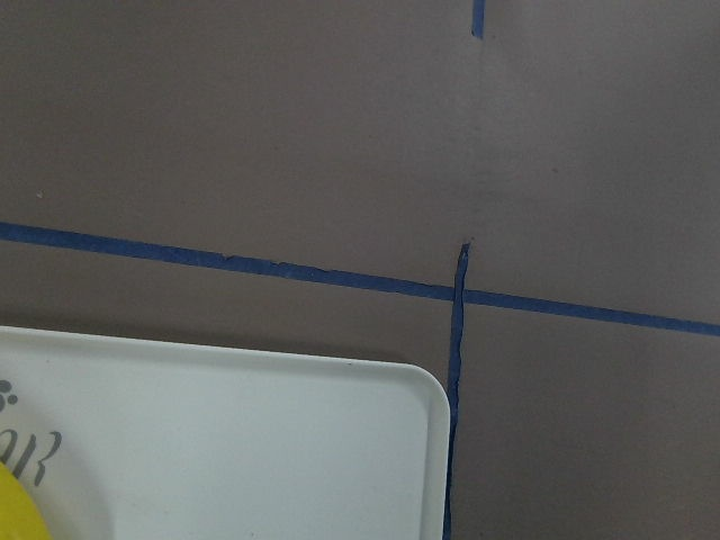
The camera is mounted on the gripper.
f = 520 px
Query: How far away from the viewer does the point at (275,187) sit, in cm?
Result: Somewhere near 34.7 centimeters.
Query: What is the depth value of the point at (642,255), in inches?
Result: The camera is 17.2 inches from the point at (642,255).
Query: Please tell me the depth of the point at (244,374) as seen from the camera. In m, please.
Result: Looks like 0.324 meters.
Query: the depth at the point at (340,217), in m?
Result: About 0.359 meters from the camera.
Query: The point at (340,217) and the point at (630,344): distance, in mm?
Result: My estimate is 258 millimeters.
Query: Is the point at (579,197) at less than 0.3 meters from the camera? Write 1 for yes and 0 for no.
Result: 0
